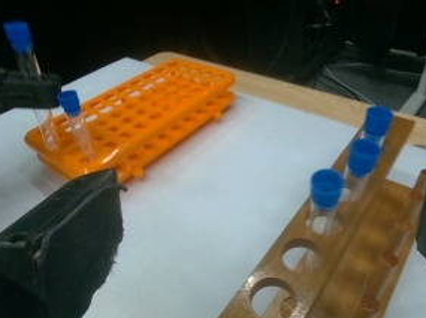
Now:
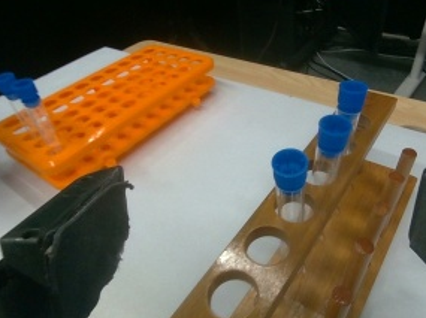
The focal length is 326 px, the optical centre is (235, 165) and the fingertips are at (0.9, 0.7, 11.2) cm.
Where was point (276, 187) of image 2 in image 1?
[311, 203]
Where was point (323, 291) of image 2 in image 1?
[345, 301]
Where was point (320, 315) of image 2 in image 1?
out of view
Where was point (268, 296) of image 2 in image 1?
[305, 301]
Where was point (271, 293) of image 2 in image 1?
[308, 298]
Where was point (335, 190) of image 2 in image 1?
[361, 207]
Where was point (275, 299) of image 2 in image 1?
[313, 303]
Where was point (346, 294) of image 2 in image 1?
[374, 302]
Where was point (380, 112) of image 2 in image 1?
[400, 135]
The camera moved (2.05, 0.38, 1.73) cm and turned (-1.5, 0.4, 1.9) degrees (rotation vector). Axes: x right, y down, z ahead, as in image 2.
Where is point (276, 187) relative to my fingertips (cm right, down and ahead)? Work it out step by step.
In image 1: (311, 203)
Lens distortion: small
Corrected for the turn = (311, 203) rotated by (1.5, -0.4, -1.9) degrees = (309, 192)
Disparity in x = 309 - 276 = 33 px
Pixels from centre = 309 - 235 = 74 px
Depth = (focal length * move right - pixels from centre * move ahead) / disparity = (326 * 2.05 - 74 * 1.73) / 33 = (668.3 - 128.02) / 33 = 540.28 / 33 = 16.4 cm
Right of the camera = (x - centre x) * depth / focal length = (276 - 235) * 16.4 / 326 = 2.1 cm
Down from the camera = (y - centre y) * depth / focal length = (187 - 165) * 16.4 / 326 = 1.1 cm
From the fingertips = (right, down, depth) - fingertips = (2.1, 1.1, 16.4) - (0.9, 0.7, 11.2) = (1.2, 0.4, 5.2) cm
Between the fingers? no
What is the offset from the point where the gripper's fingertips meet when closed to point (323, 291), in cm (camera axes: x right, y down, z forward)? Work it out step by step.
In image 1: (345, 301)
Lens distortion: small
Corrected for the turn = (345, 301) rotated by (1.5, -0.4, -1.9) degrees = (346, 287)
Disparity in x = 346 - 323 = 23 px
Pixels from centre = 346 - 235 = 111 px
Depth = (focal length * move right - pixels from centre * move ahead) / disparity = (326 * 2.05 - 111 * 1.73) / 23 = (668.3 - 192.03) / 23 = 476.27 / 23 = 20.7 cm
Right of the camera = (x - centre x) * depth / focal length = (323 - 235) * 20.7 / 326 = 5.6 cm
Down from the camera = (y - centre y) * depth / focal length = (291 - 165) * 20.7 / 326 = 8.0 cm
From the fingertips = (right, down, depth) - fingertips = (5.6, 8.0, 20.7) - (0.9, 0.7, 11.2) = (4.7, 7.3, 9.5) cm
Between the fingers? no
